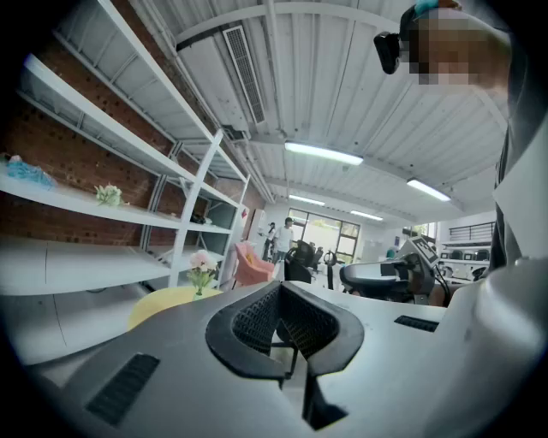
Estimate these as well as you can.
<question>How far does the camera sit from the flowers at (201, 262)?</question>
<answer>0.46m</answer>
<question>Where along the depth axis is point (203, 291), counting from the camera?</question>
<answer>0.64m</answer>
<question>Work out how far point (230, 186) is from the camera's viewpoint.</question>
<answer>2.76m</answer>
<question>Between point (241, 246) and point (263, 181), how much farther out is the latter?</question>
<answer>1.54m</answer>
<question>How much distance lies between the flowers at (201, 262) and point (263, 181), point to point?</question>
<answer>3.37m</answer>
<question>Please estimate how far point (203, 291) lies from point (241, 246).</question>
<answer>1.43m</answer>
